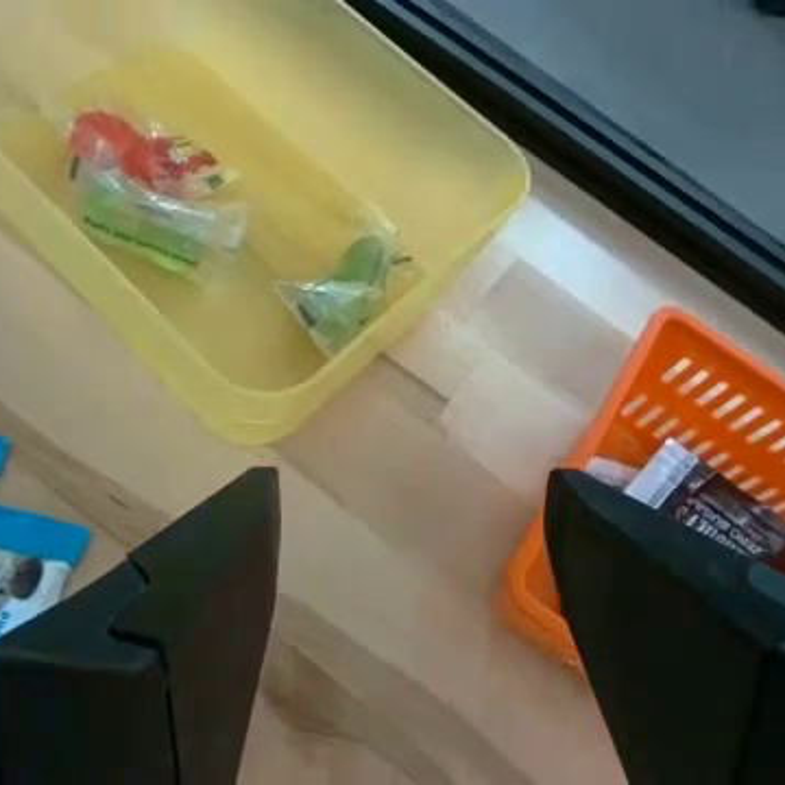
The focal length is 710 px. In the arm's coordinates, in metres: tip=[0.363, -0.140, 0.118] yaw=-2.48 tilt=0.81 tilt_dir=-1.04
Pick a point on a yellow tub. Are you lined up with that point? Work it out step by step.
Yellow tub: at (269, 77)
Going straight down, the gripper lands at: (342, 617)
Offset right in the image ≈ -0.036 m
Offset up in the image ≈ 0.206 m
Image right, in the arm's axes = (cos(yaw), sin(yaw)) = (cos(-2.48), sin(-2.48)) = (-0.789, -0.614)
Image up, in the arm's axes = (-sin(yaw), cos(yaw)) = (0.614, -0.789)
Move = offset right × image right + offset up × image up = -0.036 × (-0.789, -0.614) + 0.206 × (0.614, -0.789) = (0.155, -0.140) m
Goal = tip + move = (0.363, -0.140) + (0.155, -0.140) = (0.518, -0.280) m
Length of the move = √(0.155² + (-0.140)²) = 0.209 m
Lined up (within 0.02 m)? 0.209 ≥ 0.02, so no
